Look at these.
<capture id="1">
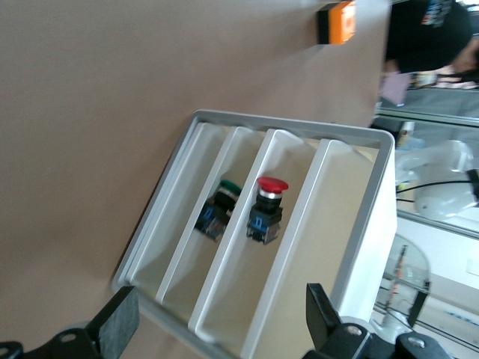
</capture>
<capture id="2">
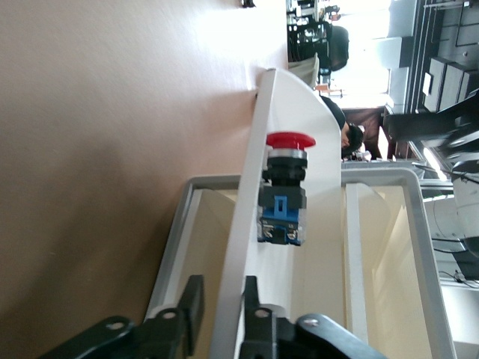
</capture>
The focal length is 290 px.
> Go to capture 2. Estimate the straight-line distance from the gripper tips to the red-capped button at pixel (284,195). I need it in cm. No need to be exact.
7
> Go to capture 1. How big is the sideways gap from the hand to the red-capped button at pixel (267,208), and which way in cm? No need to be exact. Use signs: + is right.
4
